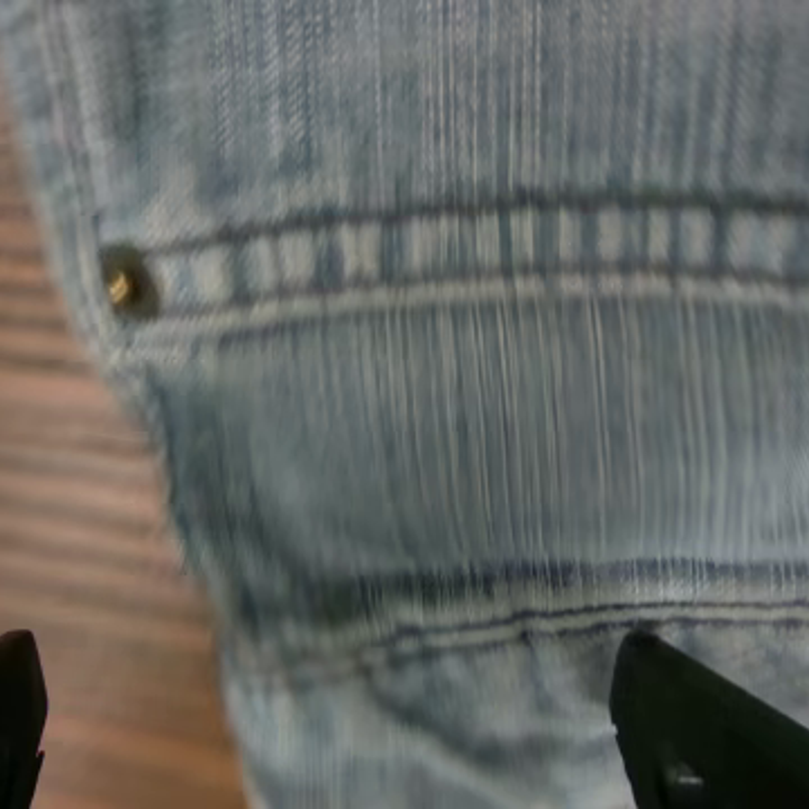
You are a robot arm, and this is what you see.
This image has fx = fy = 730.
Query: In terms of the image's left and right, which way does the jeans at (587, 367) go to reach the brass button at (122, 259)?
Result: Left.
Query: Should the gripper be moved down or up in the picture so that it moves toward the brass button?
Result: Up.
